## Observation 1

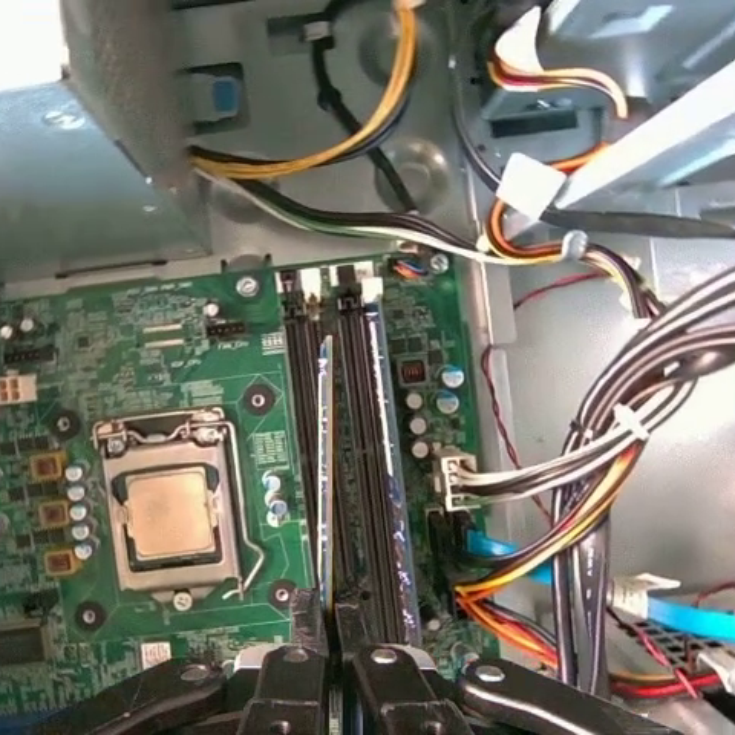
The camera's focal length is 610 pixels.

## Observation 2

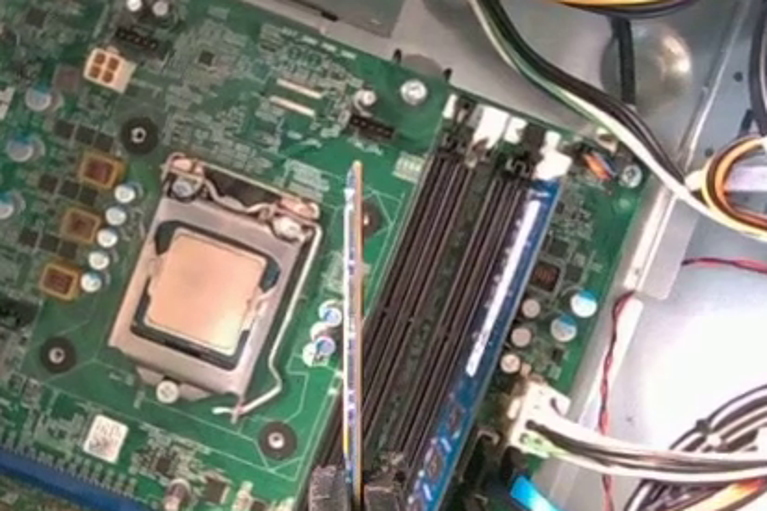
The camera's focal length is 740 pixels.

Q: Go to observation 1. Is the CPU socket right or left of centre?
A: Left.
